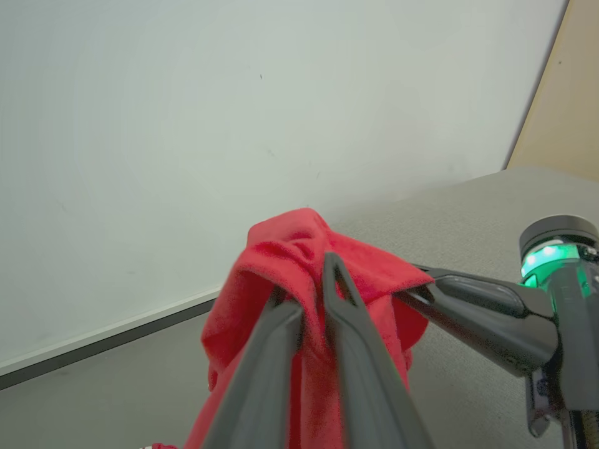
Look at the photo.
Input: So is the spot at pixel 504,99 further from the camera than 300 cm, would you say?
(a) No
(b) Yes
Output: (a) No
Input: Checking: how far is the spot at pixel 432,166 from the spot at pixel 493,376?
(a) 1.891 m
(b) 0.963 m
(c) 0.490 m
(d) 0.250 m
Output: (b) 0.963 m
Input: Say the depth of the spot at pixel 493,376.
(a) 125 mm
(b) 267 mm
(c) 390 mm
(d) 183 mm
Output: (c) 390 mm
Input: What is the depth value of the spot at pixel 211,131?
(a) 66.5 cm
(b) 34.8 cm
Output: (a) 66.5 cm
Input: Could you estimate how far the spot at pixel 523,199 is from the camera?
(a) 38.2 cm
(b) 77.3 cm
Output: (b) 77.3 cm
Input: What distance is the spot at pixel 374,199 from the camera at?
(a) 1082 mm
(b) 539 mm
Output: (a) 1082 mm
